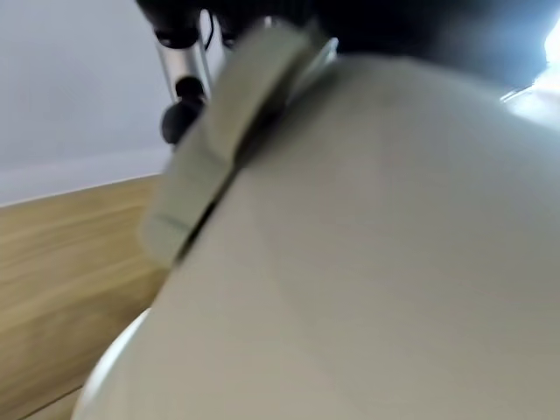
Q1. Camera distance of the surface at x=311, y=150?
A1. 6.3cm

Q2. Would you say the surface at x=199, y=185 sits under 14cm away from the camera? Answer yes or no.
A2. yes

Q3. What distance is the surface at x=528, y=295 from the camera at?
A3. 4.8cm

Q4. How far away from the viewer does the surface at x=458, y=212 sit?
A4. 5.3cm

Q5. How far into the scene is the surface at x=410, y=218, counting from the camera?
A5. 5.5cm

